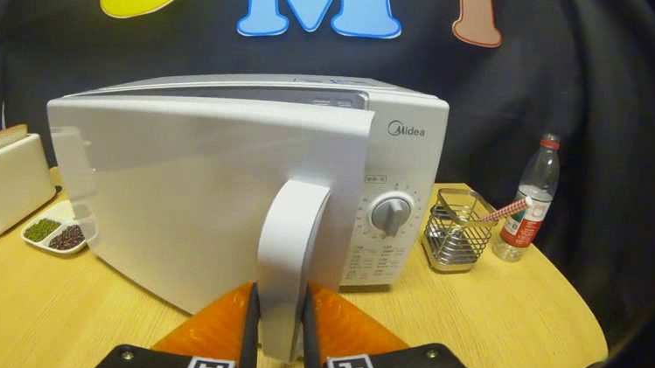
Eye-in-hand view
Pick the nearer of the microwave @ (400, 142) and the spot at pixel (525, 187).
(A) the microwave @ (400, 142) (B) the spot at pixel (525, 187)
(A)
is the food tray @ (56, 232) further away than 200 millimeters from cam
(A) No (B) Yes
(B)
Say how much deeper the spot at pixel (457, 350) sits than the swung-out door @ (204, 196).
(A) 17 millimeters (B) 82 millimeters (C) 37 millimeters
(B)
